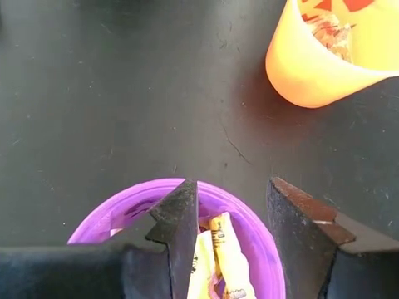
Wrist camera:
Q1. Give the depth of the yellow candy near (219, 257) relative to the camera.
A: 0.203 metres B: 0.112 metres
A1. A

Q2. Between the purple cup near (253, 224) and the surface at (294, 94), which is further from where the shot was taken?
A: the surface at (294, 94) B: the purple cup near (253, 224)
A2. A

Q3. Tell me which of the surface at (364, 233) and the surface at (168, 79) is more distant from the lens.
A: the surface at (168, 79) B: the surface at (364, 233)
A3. A

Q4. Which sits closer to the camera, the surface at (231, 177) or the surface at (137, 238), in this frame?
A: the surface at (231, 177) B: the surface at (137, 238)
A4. B

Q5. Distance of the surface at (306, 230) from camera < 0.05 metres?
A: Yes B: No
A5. B

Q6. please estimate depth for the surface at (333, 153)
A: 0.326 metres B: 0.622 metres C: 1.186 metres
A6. A

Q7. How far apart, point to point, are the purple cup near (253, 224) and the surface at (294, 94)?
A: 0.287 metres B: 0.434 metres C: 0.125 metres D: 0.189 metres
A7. D

